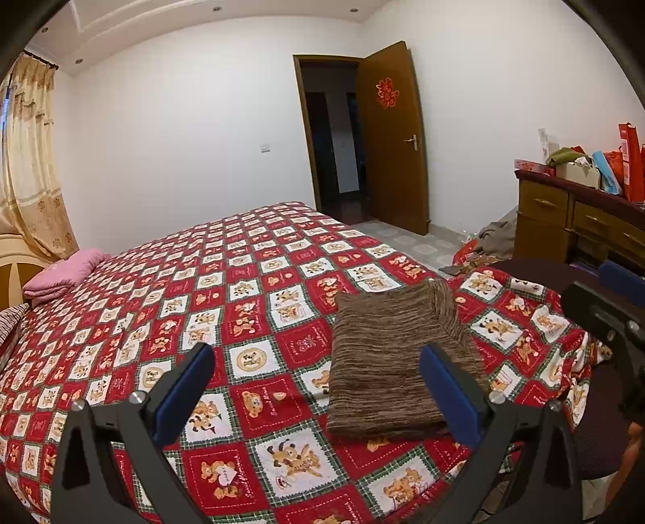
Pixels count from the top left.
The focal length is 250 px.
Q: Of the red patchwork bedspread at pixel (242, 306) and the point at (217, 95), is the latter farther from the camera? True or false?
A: True.
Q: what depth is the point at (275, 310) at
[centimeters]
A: Maybe 45.5 centimeters.
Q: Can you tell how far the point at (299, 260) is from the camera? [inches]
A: Its depth is about 25.4 inches.
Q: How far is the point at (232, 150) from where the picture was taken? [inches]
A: Estimated at 81.8 inches.
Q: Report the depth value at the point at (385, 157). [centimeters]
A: 257.6 centimeters from the camera.
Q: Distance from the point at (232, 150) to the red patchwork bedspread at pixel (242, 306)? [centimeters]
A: roughly 213.0 centimeters
